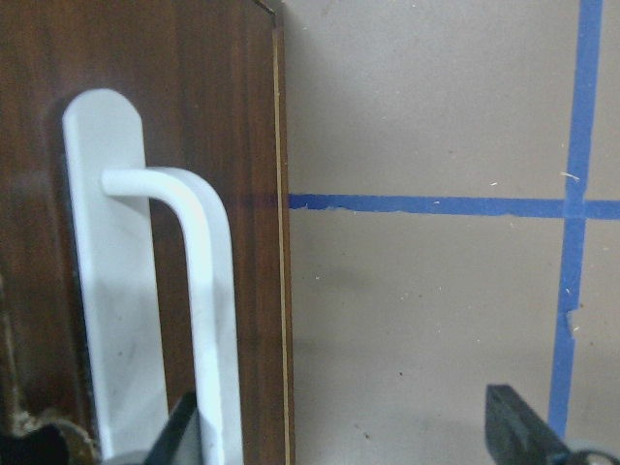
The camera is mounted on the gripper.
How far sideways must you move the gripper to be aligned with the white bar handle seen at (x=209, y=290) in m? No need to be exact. Left 0.04 metres
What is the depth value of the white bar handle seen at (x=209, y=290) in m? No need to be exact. Approx. 0.12 metres
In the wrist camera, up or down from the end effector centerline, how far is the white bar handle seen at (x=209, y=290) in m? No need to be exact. Up 0.05 metres
